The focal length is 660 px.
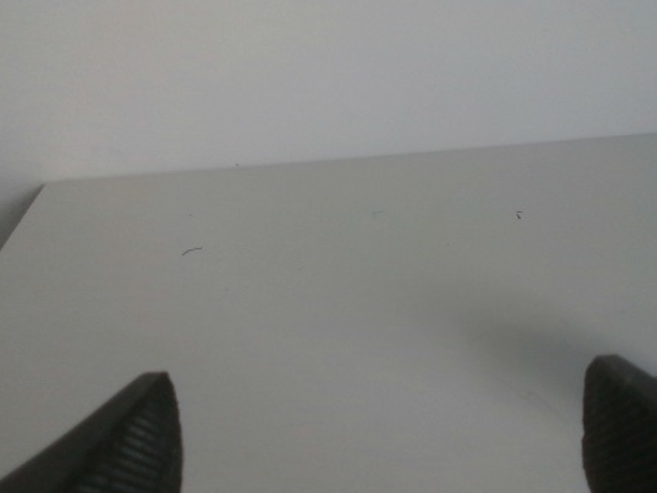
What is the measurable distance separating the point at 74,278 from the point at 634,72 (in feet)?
1.726

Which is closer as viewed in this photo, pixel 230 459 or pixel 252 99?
pixel 230 459

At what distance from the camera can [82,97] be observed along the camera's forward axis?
610mm

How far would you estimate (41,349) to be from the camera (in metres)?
0.415

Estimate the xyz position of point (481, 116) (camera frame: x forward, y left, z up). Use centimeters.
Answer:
(63.6, -14.9, 12.6)

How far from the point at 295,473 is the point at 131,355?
142 mm

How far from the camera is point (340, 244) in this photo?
1.653 ft

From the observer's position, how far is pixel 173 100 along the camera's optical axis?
614 mm

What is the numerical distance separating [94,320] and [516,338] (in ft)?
0.874

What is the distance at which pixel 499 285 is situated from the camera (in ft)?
1.442

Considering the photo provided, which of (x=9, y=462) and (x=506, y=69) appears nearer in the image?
(x=9, y=462)

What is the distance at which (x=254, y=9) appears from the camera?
578 millimetres

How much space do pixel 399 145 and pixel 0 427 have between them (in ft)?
1.383

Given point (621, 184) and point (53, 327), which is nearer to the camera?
point (53, 327)

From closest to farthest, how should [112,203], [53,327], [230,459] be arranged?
1. [230,459]
2. [53,327]
3. [112,203]

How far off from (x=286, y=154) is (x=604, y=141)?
0.320 metres

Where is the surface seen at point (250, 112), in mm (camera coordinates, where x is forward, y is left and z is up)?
(623, 73, 125)

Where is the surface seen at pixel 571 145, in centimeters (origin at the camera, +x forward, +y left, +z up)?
(64.9, -24.2, 10.0)

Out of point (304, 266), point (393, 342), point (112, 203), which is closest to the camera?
point (393, 342)

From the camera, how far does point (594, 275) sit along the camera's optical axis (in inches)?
17.39

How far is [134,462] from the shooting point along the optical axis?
9.9 cm

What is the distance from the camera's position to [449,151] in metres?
0.654
